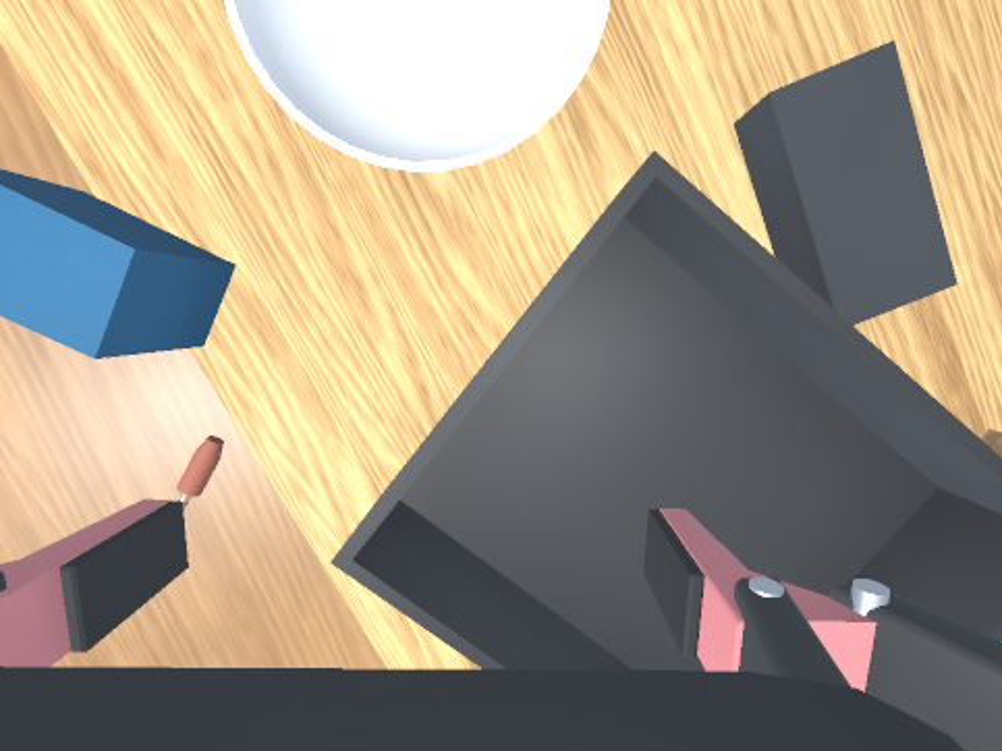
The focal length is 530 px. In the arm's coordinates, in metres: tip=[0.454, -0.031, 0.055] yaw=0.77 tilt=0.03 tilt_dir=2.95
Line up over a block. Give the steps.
Block: pixel (100, 274)
Where the gripper would land: (468, 427)
Offset right in the picture ≈ -0.100 m
Offset up in the picture ≈ 0.052 m
Picture right, in the arm's axes = (cos(yaw), sin(yaw)) = (cos(0.77), sin(0.77)) = (0.718, 0.696)
Picture up, in the arm's axes = (-sin(yaw), cos(yaw)) = (-0.696, 0.718)
Move = offset right · picture right + offset up · picture up = -0.100 · (0.718, 0.696) + 0.052 · (-0.696, 0.718) = (-0.108, -0.032) m
New position = tip + move = (0.454, -0.031) + (-0.108, -0.032) = (0.346, -0.063) m
Distance to move = √((-0.108)² + (-0.032)²) = 0.113 m
Lined up already (within 0.02 m)? 0.113 ≥ 0.02, so no
